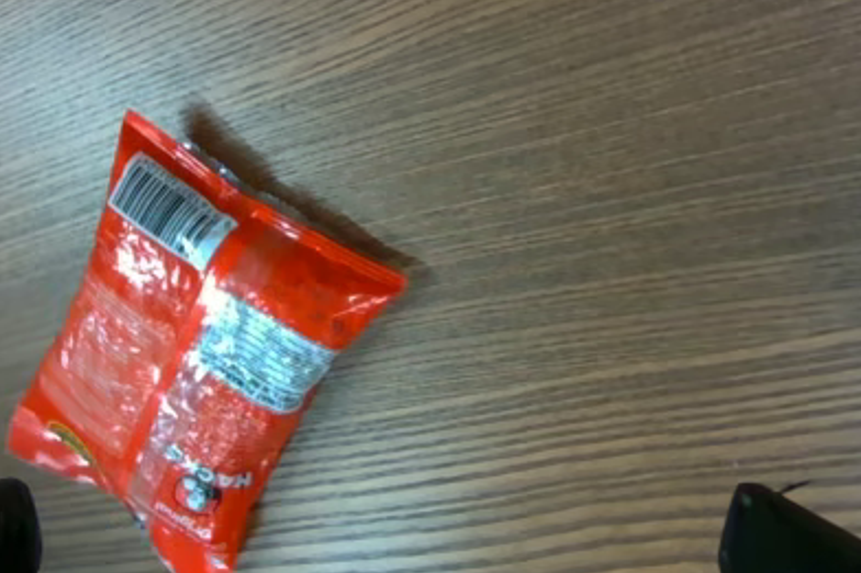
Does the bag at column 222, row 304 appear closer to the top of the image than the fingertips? yes
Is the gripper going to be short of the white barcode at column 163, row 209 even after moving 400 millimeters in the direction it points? no
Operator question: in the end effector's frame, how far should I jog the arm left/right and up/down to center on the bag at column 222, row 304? left: 53 millimeters, down: 42 millimeters
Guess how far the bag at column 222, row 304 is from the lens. about 236 millimeters
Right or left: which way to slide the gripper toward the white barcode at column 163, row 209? left
